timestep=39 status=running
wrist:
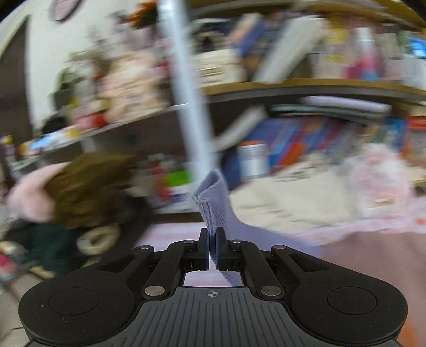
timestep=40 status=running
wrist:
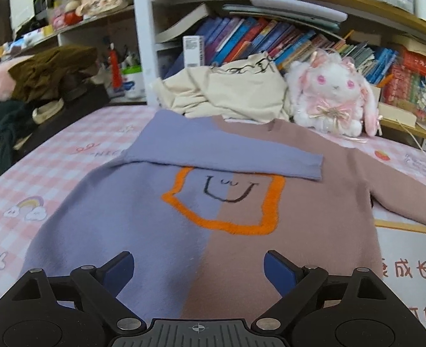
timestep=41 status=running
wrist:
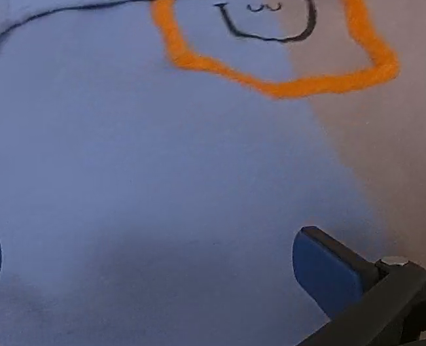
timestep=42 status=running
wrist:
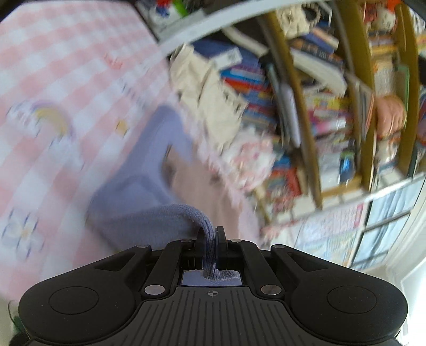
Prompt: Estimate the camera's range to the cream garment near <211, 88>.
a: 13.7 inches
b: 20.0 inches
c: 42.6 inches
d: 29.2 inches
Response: b

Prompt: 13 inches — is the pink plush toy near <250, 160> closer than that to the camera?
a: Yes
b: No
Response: b

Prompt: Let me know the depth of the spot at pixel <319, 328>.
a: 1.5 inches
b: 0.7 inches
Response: a

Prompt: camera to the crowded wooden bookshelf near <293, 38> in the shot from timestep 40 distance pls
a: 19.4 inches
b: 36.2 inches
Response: a

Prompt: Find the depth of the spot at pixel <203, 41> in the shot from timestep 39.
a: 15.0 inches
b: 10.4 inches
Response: a

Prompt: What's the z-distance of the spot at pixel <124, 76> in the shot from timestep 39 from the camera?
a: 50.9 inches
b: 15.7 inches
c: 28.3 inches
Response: b

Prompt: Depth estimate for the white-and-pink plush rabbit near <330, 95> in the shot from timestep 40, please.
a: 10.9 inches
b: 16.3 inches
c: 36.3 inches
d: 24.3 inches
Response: b

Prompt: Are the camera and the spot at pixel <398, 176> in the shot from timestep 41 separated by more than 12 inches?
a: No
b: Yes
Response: a

